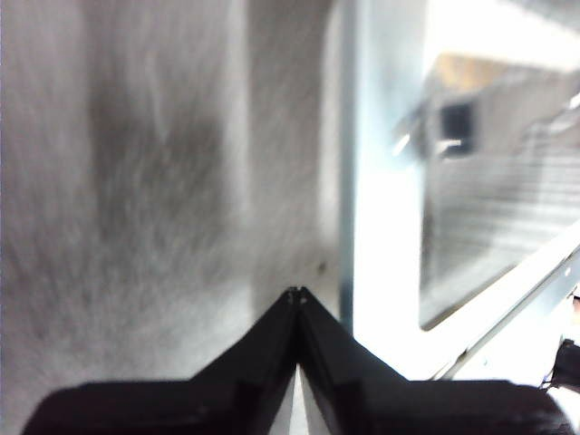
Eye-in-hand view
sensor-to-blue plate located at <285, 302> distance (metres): blue plate not visible
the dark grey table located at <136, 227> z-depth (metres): 0.112
